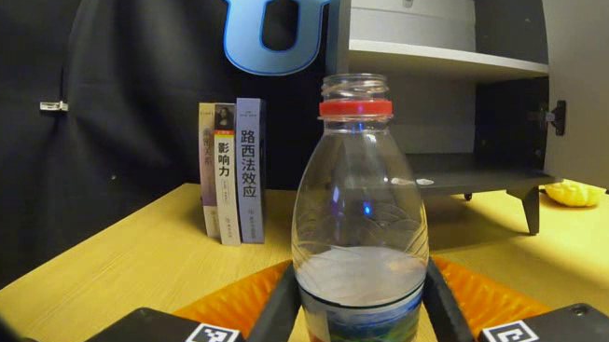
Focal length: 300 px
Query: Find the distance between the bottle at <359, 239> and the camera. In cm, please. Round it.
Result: 10 cm
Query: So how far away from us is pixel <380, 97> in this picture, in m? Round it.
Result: 0.10 m
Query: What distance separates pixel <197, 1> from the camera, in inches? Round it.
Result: 27 in
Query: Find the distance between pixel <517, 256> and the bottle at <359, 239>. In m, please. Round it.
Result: 0.43 m
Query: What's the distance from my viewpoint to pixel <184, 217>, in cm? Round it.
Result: 58 cm
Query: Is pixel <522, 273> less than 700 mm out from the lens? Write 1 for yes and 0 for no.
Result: 1
